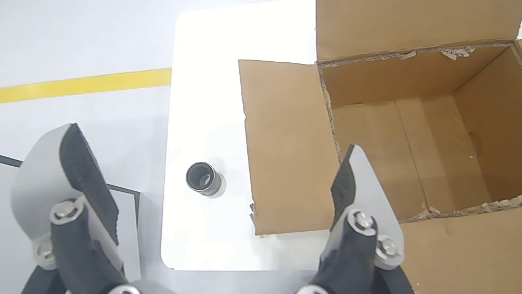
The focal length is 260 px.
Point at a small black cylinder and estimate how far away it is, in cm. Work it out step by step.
Pixel: (203, 179)
Edge pixels: (193, 189), (213, 169)
Size in the image = sqrt((213 - 193)**2 + (189 - 169)**2) = 28 px
Actual size ~ 4.8 cm
Distance from the camera = focal length * actual size / size in the image = 260 * 4.8 / 28 = 44.6 cm
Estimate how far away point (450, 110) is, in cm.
48.9
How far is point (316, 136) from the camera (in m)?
0.338
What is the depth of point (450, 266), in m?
0.261
